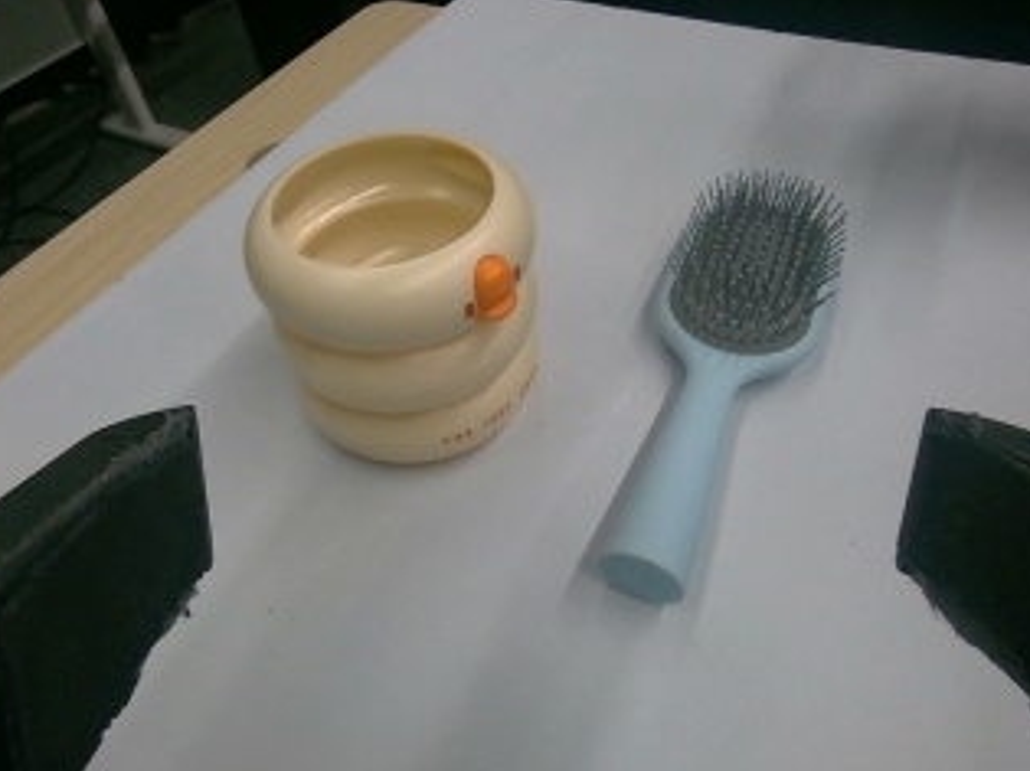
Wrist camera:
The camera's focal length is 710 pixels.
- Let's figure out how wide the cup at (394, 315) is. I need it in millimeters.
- I'd say 97 mm.
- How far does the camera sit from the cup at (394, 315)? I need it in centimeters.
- I'd say 22.5 cm.
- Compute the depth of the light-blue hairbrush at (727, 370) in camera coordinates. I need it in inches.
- 11.4 in.
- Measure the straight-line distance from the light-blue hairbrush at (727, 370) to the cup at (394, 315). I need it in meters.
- Straight line: 0.143 m.
